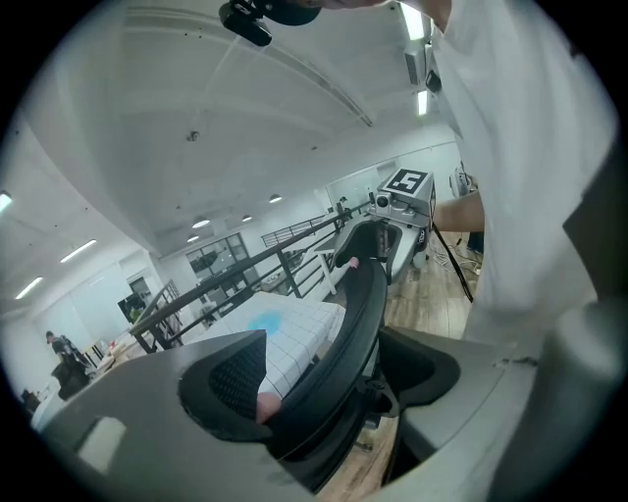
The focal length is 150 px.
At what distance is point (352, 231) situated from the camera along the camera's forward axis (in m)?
0.240

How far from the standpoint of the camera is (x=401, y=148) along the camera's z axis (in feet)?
11.729

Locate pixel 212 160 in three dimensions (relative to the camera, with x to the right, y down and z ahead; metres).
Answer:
(-2.452, -2.121, 2.693)

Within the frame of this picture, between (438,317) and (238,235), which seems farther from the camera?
(238,235)

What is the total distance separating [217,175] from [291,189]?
9.126 feet

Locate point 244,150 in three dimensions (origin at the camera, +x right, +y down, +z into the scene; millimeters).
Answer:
(-1802, -2483, 3011)

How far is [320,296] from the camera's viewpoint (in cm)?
202.1

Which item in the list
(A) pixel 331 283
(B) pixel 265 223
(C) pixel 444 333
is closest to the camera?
(C) pixel 444 333

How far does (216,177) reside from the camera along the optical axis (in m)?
3.359

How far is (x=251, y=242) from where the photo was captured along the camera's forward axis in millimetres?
6233

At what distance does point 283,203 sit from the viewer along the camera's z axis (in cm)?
588.4

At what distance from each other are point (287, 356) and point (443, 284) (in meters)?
1.837

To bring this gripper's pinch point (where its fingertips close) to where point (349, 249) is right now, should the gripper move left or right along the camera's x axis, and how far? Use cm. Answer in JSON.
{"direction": "right", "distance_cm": 4.2}

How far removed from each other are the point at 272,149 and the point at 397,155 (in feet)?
12.046

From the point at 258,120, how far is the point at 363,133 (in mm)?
3266

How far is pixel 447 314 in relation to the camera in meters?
1.073

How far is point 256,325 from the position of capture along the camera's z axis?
76.3 cm

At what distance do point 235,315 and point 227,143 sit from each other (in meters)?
3.461

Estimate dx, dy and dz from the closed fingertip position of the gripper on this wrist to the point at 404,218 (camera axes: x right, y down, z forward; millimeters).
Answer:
(124, -105, 98)

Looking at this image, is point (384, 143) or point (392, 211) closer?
point (392, 211)

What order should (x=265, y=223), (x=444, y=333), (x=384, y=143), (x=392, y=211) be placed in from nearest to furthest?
(x=392, y=211) → (x=444, y=333) → (x=384, y=143) → (x=265, y=223)

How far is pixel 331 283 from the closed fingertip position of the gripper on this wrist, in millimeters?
2005

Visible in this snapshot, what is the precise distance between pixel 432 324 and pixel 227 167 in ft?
16.234

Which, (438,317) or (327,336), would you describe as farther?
(438,317)

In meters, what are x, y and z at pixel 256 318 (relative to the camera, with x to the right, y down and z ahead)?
(-0.380, 0.409, 0.832)

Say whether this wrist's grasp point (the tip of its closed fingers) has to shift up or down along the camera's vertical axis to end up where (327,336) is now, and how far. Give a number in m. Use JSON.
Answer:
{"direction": "down", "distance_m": 0.332}

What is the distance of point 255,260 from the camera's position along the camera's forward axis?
150.3 centimetres
